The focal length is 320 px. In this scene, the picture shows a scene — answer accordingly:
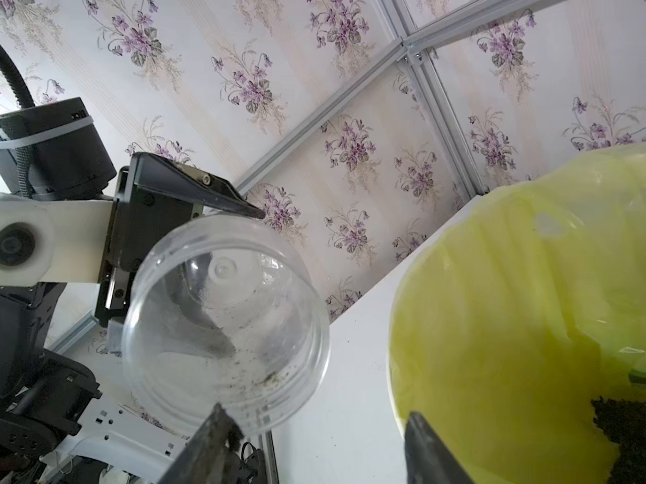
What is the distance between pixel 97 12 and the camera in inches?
21.56

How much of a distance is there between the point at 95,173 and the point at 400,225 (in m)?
0.705

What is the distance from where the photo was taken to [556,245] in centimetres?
27.8

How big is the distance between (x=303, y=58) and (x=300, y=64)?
0.011m

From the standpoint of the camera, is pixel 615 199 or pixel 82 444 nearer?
pixel 615 199

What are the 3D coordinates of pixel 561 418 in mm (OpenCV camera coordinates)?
(247, 171, 332)

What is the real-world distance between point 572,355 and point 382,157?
547mm

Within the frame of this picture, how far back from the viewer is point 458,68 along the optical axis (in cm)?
65.1

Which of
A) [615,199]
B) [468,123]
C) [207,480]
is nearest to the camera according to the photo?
[207,480]

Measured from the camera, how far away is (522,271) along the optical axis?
0.301m

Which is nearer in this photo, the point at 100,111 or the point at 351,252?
the point at 100,111

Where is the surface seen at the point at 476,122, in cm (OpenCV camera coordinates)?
(33.2, -24.1, 70.5)

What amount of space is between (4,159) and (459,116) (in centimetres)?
77.3

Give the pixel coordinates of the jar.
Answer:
(225, 320)

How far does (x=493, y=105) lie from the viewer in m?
0.636

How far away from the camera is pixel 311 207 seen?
759 mm

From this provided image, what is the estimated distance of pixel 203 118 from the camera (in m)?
0.641

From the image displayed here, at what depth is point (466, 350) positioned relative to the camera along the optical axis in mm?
281
